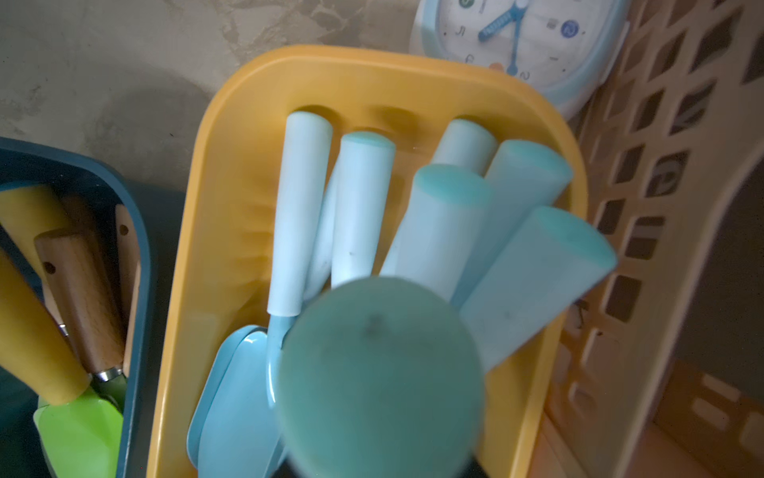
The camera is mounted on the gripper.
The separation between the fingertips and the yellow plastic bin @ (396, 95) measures 11 centimeters.
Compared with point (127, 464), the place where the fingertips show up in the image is higher.
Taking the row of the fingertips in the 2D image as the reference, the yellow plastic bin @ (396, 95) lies above it.
